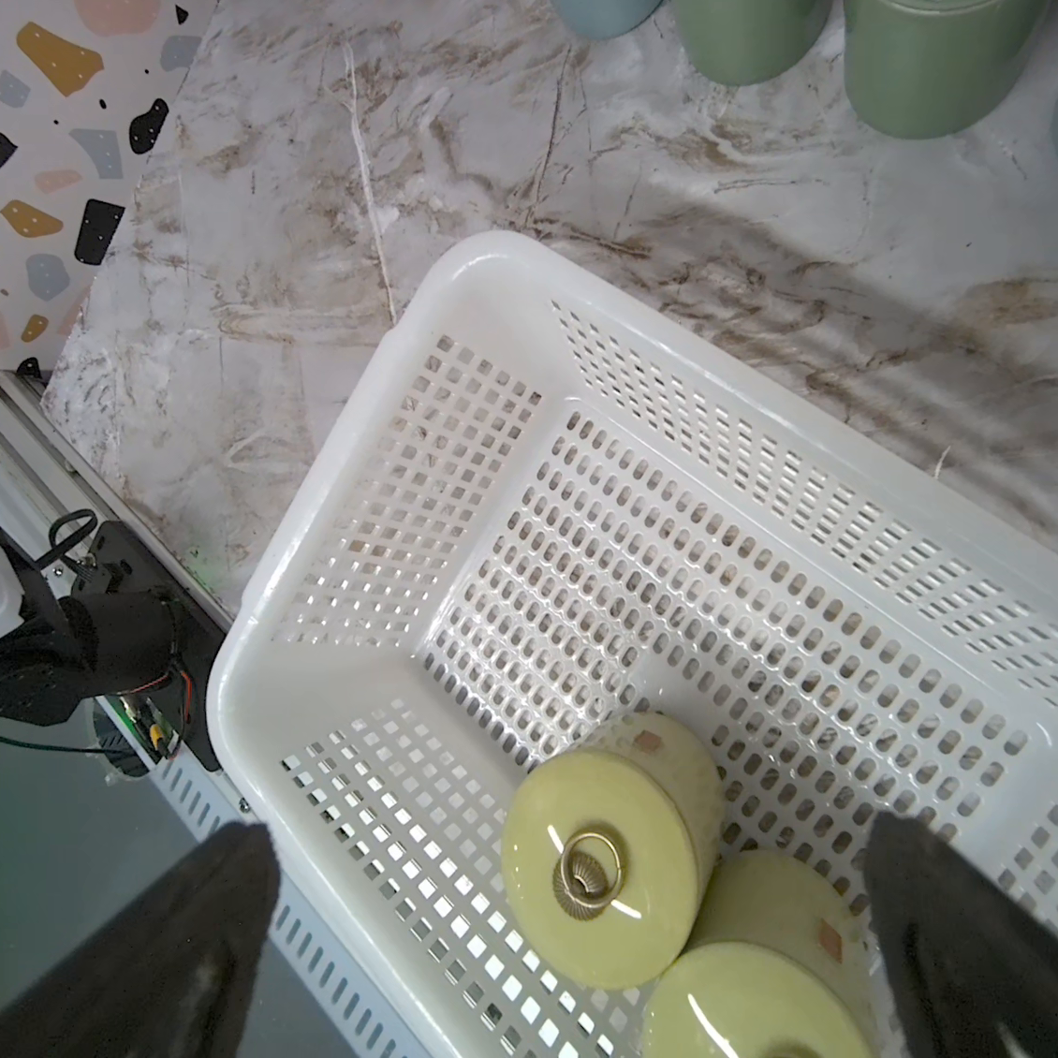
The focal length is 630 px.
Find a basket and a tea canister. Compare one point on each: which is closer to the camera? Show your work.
Basket: pixel (583, 529), depth ~ 34.9 cm
Tea canister: pixel (609, 841), depth ~ 22.8 cm
Comparison: 22.8 < 34.9
Answer: tea canister
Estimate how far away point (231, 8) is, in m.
0.500
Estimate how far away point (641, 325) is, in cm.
23.6
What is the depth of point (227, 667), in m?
0.296
